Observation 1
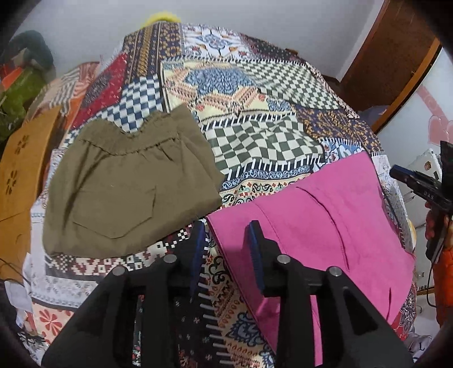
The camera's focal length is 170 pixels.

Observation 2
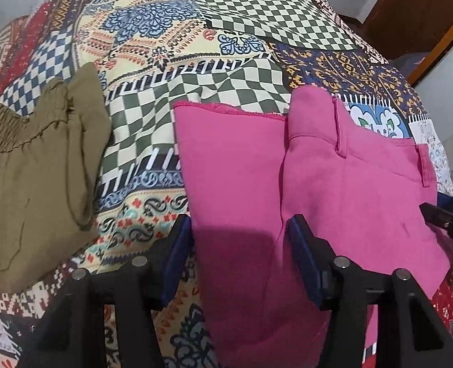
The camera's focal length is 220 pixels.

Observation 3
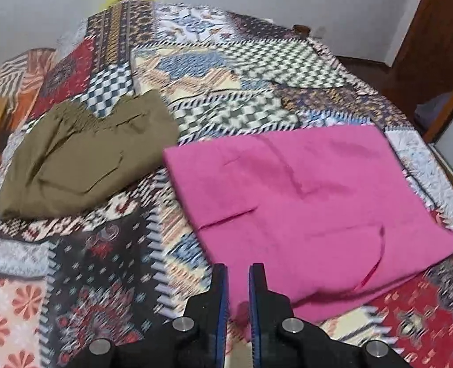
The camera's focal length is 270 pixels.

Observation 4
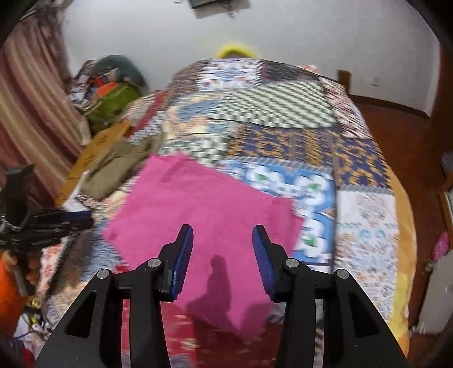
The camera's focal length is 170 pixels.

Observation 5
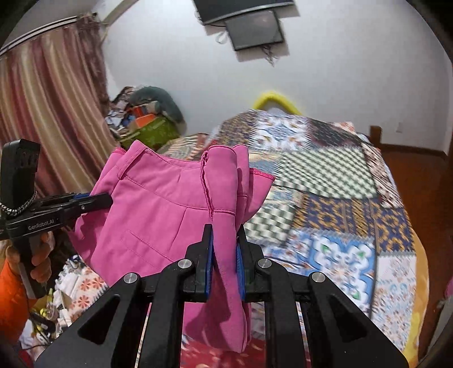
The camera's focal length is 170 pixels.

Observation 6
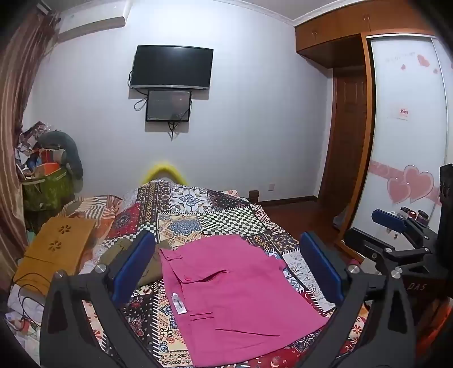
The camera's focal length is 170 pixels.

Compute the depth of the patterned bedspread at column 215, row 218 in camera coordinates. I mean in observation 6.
The camera is 76.6 centimetres from the patterned bedspread at column 215, row 218.

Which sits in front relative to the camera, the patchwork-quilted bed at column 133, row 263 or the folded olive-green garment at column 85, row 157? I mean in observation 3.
It's the patchwork-quilted bed.

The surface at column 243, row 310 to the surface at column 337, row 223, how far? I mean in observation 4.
Roughly 15.1 centimetres in a straight line.

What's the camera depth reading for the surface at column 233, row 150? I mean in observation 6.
Looks like 179.4 centimetres.

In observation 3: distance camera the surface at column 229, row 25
The camera is 63.7 centimetres from the surface at column 229, row 25.

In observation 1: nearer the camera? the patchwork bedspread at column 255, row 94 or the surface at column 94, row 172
The nearer one is the surface at column 94, row 172.

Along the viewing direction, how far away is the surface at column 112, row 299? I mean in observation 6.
Looks like 5.0 centimetres.

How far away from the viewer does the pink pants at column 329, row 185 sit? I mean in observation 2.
Somewhere near 11.1 centimetres.

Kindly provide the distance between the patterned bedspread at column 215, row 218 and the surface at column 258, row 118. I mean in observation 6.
136.4 centimetres or so.

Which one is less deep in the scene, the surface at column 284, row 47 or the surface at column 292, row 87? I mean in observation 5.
The surface at column 284, row 47 sits closer.

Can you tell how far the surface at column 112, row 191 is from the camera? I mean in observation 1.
I'd say 17.4 centimetres.

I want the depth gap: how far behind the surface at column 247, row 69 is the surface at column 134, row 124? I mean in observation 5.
The surface at column 134, row 124 is 21.6 centimetres farther back.

